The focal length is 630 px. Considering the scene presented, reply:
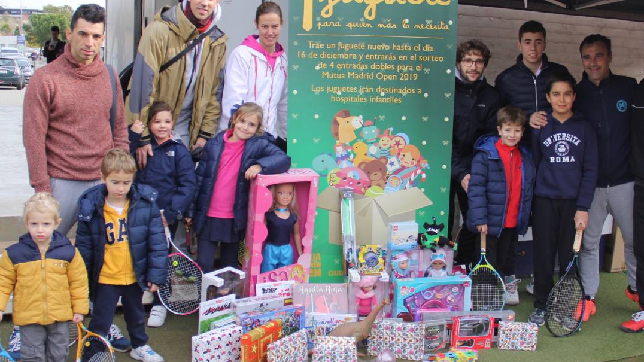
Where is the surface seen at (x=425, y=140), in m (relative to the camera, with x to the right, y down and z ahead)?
(0.81, -0.32, 4.88)

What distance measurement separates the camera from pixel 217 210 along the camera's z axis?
14.4 feet

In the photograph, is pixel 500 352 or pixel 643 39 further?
pixel 643 39

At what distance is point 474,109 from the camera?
493 centimetres

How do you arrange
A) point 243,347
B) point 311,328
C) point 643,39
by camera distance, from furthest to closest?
point 643,39
point 311,328
point 243,347

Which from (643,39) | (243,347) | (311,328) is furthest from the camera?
(643,39)

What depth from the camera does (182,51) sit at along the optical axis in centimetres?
445

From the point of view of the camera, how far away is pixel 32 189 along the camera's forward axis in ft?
22.1

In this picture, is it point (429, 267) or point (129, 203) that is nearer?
point (129, 203)

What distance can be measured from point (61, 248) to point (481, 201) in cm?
282

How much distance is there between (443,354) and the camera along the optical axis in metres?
3.99

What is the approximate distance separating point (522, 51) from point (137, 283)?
3.30 m

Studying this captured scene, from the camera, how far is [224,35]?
4.68m

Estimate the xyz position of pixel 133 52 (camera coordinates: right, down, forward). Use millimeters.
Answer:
(-3241, -2218, 10938)

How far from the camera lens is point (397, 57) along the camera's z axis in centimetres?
476

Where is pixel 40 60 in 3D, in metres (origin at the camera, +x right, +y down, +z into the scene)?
(-23.27, -9.97, 52.78)

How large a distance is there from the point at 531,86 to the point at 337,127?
5.02 feet

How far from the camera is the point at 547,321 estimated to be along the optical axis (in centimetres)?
447

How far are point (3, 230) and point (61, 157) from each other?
197 centimetres

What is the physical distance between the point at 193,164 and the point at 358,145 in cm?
125

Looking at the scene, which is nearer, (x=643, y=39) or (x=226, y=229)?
(x=226, y=229)

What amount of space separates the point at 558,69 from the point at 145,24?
24.0 ft

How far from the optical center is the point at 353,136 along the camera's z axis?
4.79 metres
